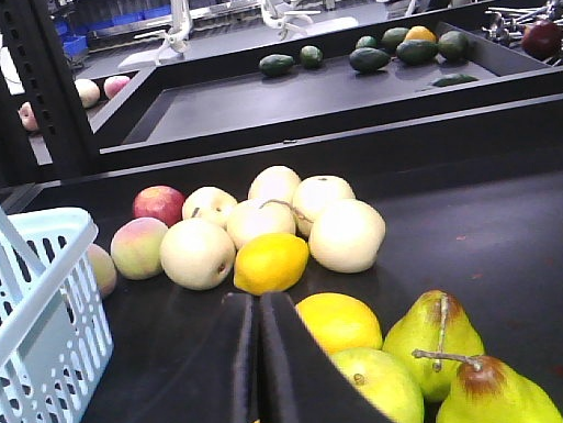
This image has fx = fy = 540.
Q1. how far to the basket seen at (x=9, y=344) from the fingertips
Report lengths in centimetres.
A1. The gap is 29.3 cm.

